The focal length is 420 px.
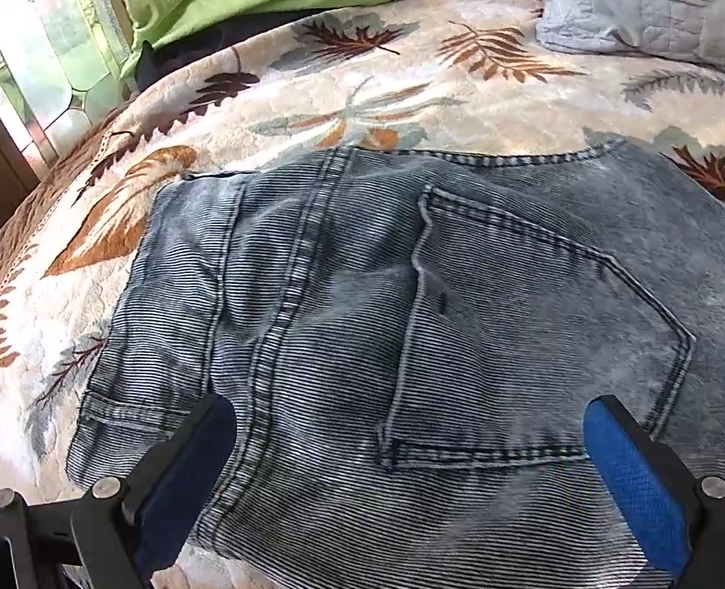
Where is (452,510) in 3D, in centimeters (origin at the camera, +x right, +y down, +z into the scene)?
(2.7, 6.9, 11.9)

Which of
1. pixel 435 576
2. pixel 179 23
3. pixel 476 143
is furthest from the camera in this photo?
pixel 179 23

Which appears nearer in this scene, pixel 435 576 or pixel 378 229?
pixel 435 576

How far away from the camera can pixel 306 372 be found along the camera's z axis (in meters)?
0.143

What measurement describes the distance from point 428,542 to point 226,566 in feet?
0.302

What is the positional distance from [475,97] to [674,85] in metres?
0.227

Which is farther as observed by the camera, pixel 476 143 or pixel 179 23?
pixel 179 23

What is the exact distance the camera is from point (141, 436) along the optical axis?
5.79 inches

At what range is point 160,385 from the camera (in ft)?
0.521

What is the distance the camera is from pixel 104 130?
0.389m

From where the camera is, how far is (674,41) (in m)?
0.304

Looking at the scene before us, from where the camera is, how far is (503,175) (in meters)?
0.210

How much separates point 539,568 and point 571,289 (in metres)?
0.116

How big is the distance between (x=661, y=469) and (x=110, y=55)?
1.072m

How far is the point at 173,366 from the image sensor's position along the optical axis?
0.530 ft

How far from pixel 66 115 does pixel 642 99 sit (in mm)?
969

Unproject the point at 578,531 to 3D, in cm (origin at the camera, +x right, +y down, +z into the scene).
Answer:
(6.6, 7.6, 10.4)

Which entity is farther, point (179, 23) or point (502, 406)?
point (179, 23)

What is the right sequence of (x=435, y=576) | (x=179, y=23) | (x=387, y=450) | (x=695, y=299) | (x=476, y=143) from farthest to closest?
(x=179, y=23) → (x=476, y=143) → (x=695, y=299) → (x=387, y=450) → (x=435, y=576)

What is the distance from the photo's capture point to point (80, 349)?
0.218m

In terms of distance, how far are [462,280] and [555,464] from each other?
0.081m

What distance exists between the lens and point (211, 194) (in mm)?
197

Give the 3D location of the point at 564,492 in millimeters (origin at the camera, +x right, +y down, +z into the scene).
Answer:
(65, 67, 117)
